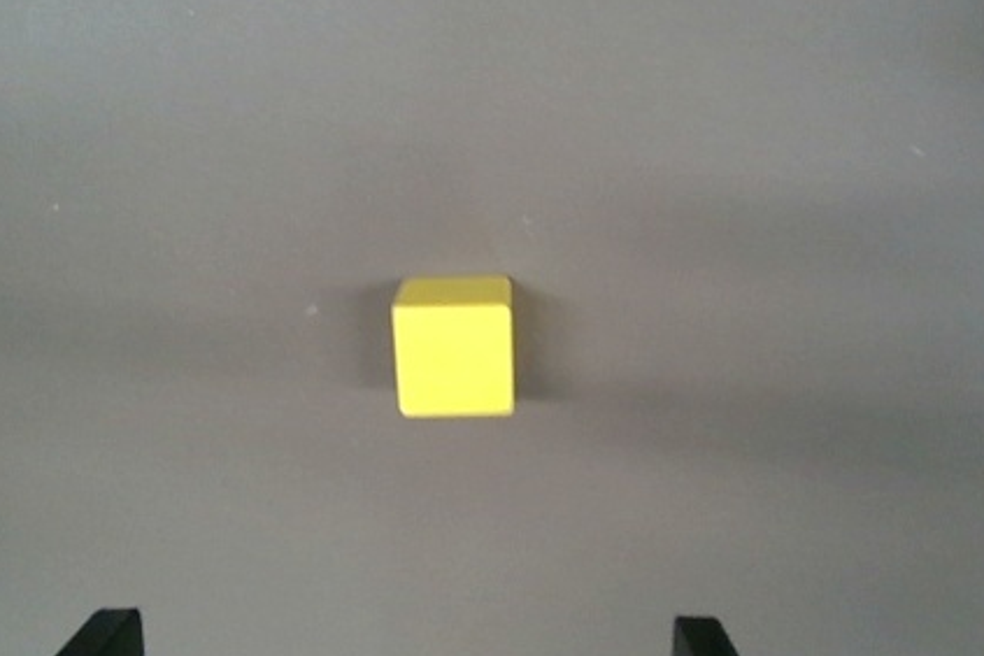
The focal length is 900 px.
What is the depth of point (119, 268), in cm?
43.6
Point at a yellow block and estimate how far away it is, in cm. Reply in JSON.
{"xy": [452, 319], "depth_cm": 38.2}
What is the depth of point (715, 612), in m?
0.473
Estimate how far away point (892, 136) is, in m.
0.394
